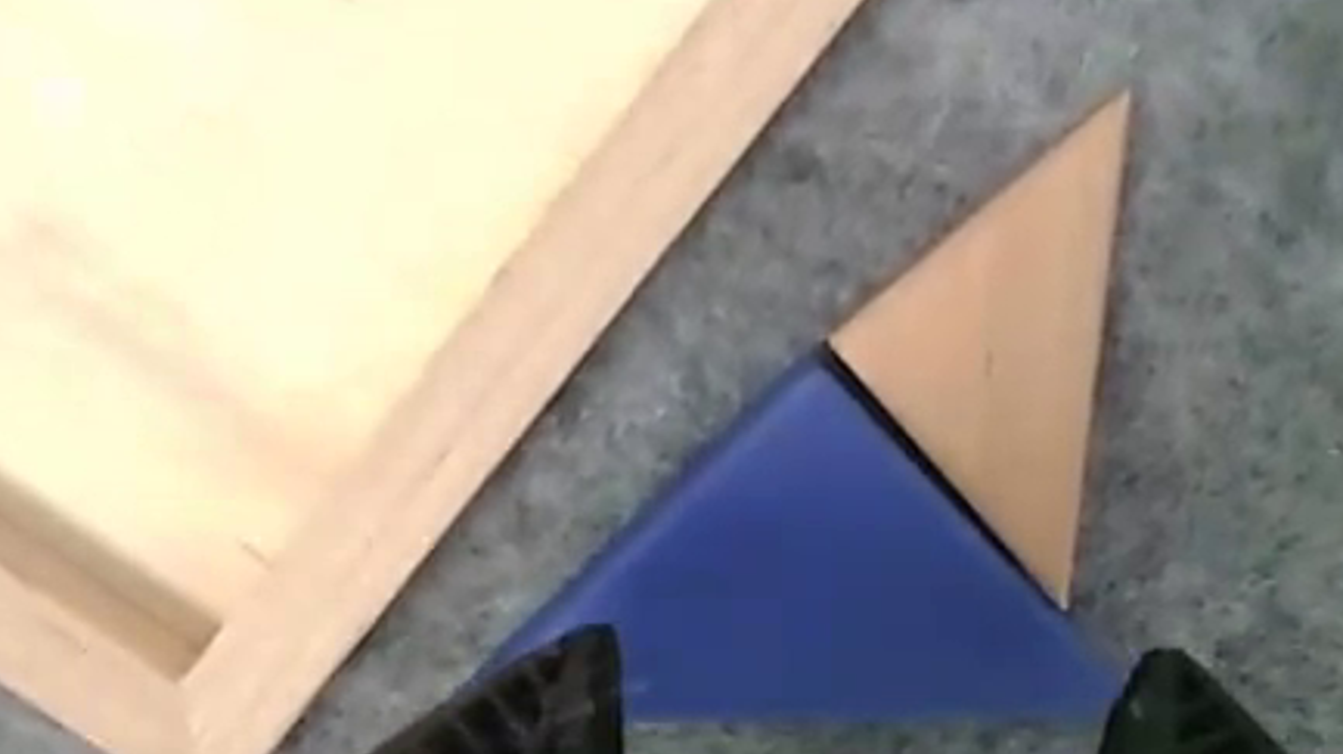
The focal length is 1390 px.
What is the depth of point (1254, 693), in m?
0.14
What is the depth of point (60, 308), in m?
0.13
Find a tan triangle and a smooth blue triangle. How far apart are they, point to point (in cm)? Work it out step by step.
Tan triangle: at (975, 349), depth ≈ 12.8 cm
Smooth blue triangle: at (811, 575), depth ≈ 13.0 cm
Difference across the image ≈ 2.6 cm
Depth difference = 13.0 − 12.8 = 0.2 cm
Distance = √(difference across the image² + depth difference²) = √(2.6² + 0.2²) = 2.6 cm
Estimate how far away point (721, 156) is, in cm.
12.0
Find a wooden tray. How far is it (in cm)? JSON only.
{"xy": [162, 224], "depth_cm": 12.6}
